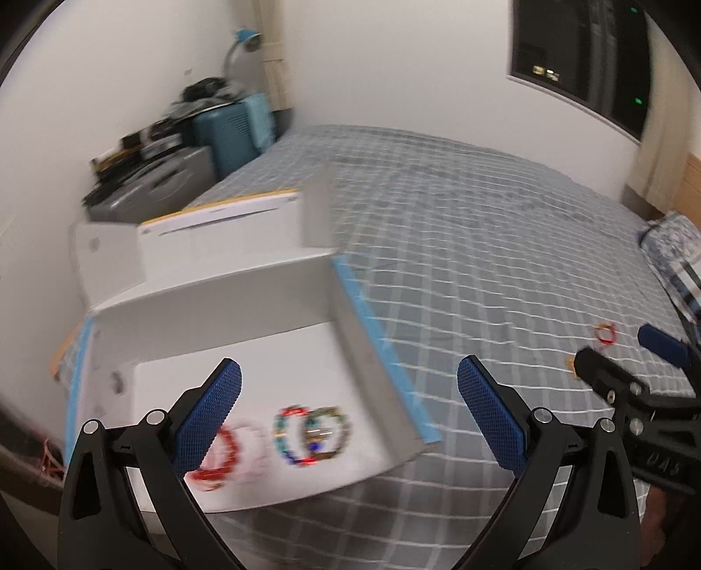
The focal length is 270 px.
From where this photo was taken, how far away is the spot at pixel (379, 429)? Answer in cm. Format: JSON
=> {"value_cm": 27.6}
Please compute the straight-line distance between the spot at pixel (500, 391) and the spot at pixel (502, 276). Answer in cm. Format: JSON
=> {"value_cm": 47.7}
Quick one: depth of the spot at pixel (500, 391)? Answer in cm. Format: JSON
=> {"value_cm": 7.9}
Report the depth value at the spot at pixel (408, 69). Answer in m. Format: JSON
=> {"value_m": 0.821}
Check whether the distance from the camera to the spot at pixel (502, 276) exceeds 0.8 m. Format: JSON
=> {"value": false}
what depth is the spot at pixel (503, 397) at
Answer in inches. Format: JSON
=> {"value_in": 3.0}
